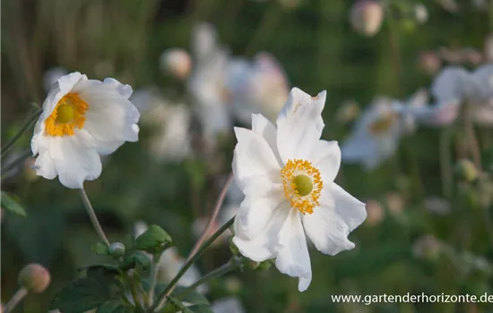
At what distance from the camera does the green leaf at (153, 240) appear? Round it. around 34 cm
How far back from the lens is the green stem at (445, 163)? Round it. around 55 cm
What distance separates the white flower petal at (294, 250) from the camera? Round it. around 35 cm
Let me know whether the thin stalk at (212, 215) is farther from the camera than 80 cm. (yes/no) no
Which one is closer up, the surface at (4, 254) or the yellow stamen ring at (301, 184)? the yellow stamen ring at (301, 184)
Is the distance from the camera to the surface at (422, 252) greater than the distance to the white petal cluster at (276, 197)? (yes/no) yes
